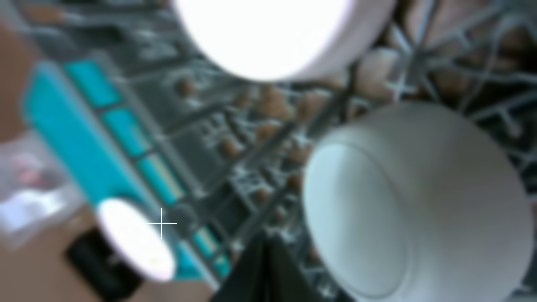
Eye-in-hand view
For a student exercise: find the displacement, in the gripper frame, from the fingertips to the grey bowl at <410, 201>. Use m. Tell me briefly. It's 0.062 meters to the right, 0.002 meters up and 0.026 meters forward.
